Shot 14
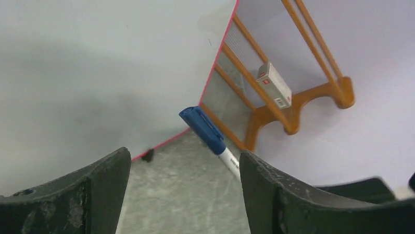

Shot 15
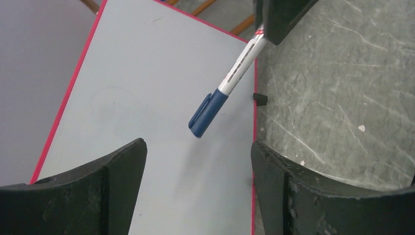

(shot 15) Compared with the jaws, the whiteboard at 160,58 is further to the left in the image.
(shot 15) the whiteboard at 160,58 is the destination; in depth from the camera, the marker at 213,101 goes farther
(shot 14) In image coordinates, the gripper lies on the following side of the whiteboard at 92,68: right.
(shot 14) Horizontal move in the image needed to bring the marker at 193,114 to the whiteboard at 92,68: left.
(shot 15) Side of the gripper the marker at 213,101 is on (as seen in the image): right
